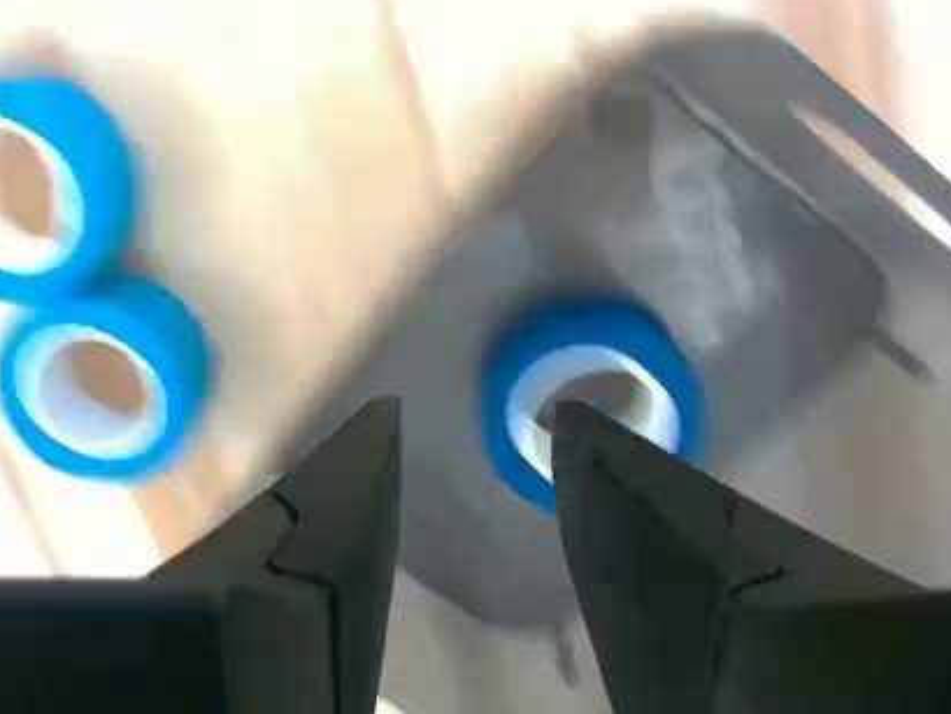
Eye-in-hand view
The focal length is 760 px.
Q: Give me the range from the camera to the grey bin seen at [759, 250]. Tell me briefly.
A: Depth: 8.5 inches.
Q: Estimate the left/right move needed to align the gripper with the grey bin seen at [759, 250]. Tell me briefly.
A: About 3.5 inches right, I think.
